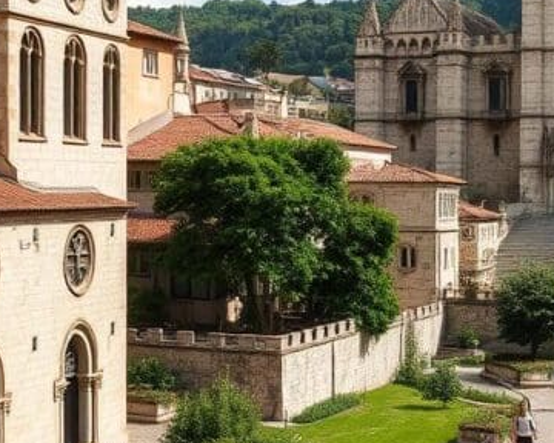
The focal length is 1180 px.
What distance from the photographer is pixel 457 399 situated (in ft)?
140

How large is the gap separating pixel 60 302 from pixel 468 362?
2800 centimetres

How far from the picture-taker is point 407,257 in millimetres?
56977

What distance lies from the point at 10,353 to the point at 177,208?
16.7 meters

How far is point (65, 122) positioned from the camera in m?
30.7

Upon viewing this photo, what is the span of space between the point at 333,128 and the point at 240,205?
2737cm

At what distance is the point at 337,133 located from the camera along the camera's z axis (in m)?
66.6

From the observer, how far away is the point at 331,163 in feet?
151

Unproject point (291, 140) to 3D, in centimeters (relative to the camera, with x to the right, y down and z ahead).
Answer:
(58, -318, 4634)

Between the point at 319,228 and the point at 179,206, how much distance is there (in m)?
5.31

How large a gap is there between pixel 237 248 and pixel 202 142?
4.93m

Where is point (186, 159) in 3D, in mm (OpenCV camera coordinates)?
(-3279, -2274, 42905)

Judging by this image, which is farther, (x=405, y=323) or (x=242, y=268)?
(x=405, y=323)

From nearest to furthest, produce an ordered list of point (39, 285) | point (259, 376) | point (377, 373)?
point (39, 285)
point (259, 376)
point (377, 373)

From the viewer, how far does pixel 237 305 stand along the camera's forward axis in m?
48.2

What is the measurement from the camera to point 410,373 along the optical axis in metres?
48.4

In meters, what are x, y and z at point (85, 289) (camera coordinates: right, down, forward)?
(-4.89, 1.74, 30.23)

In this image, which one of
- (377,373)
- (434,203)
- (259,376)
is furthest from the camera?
(434,203)

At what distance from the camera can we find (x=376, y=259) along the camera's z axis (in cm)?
4626

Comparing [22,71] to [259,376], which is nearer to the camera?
[22,71]

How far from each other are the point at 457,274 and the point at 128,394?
26.4m

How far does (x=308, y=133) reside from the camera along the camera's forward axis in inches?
2415

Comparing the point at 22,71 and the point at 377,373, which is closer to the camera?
the point at 22,71
